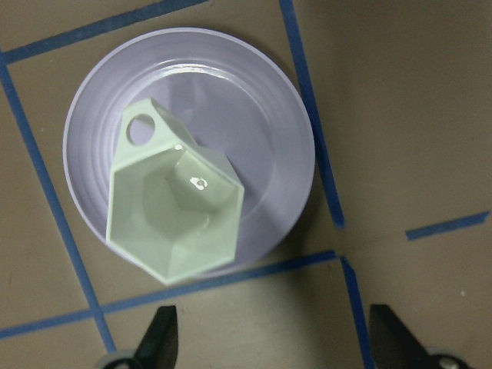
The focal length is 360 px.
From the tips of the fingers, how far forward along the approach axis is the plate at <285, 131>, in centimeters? 14.7 cm
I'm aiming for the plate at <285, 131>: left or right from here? right
